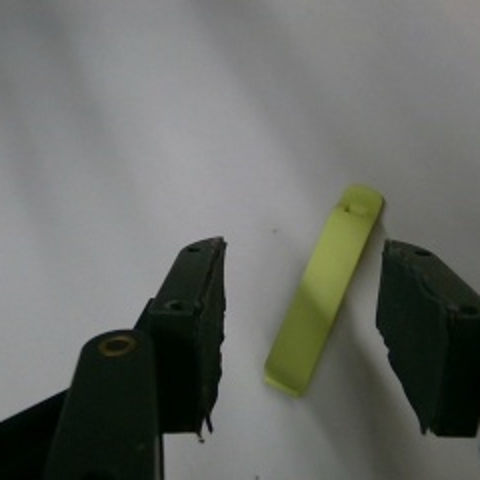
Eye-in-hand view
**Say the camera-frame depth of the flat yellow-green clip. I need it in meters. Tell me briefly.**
I'd estimate 0.124 m.

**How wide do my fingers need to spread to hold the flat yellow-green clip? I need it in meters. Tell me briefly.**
Approximately 0.012 m.

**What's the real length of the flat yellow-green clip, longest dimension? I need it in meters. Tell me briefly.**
Approximately 0.068 m.

